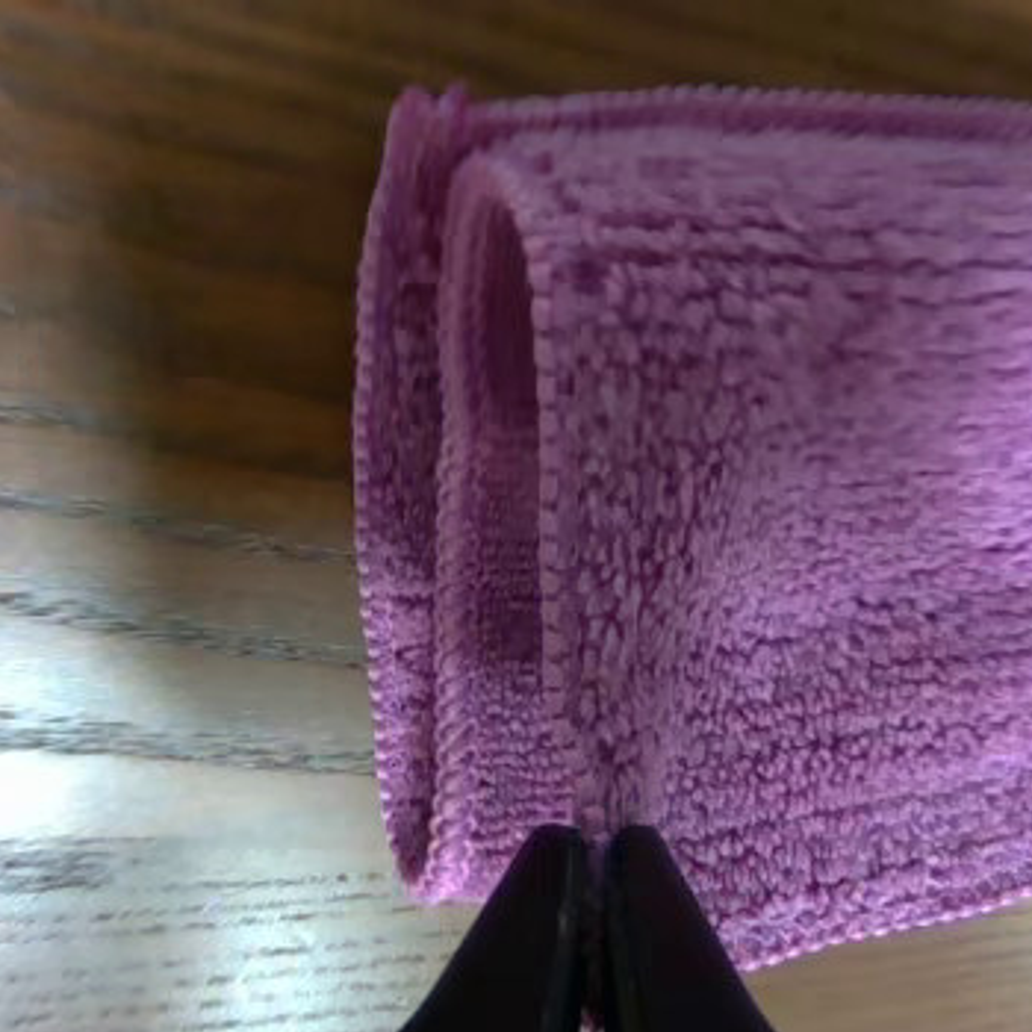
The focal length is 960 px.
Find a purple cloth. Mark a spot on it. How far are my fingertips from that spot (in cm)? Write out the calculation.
Where the fingertips would meet: pixel (579, 872), depth ≈ 9.5 cm
Purple cloth: pixel (945, 429), depth ≈ 13.1 cm
Ahead = object depth - fingertip depth = 13.1 - 9.5 = 3.6 cm
Right of the fingertips ≈ 5.0 cm
Down from the fingertips ≈ -4.8 cm
Total distance = √(ahead² + right² + down²) = √(3.6² + 5.0² + (-4.8)²) = 7.8 cm
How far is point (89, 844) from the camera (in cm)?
11.8
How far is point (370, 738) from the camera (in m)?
0.126
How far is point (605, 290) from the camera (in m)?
0.103
